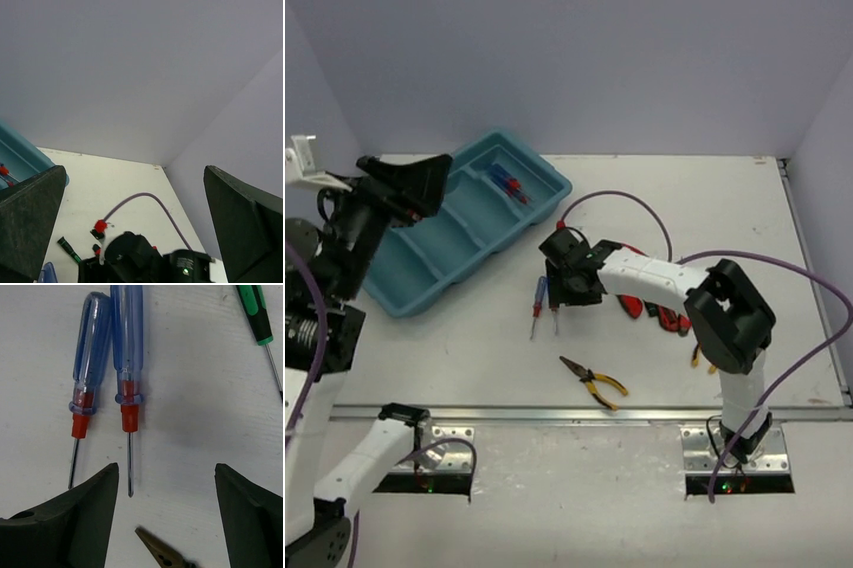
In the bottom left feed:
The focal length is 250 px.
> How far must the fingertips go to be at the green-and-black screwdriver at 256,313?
From the fingertips, the distance to the green-and-black screwdriver at 256,313 comes to 109 millimetres.
